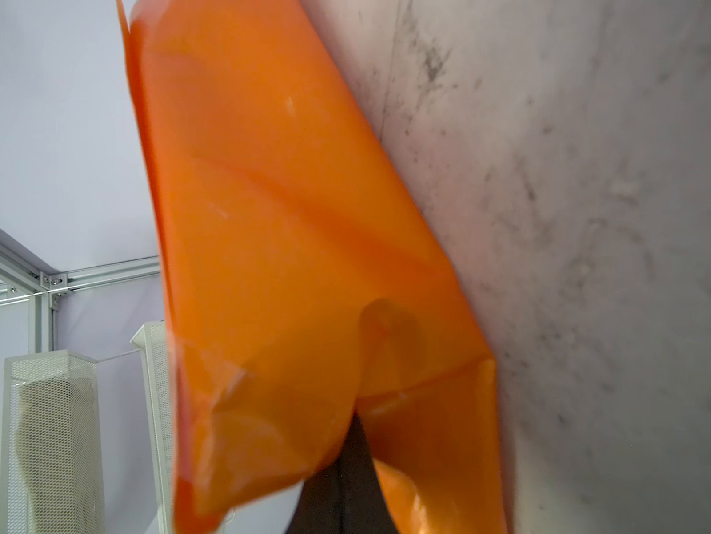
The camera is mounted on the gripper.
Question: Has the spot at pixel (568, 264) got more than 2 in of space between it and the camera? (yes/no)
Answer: Yes.

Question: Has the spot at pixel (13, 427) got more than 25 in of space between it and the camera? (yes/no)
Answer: No.

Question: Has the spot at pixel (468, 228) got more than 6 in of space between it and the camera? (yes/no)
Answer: No.

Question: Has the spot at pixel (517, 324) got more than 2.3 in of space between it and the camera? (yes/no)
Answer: Yes.

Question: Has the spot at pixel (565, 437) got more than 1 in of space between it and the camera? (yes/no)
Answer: Yes.

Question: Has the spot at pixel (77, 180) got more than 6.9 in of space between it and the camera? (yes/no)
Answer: Yes.

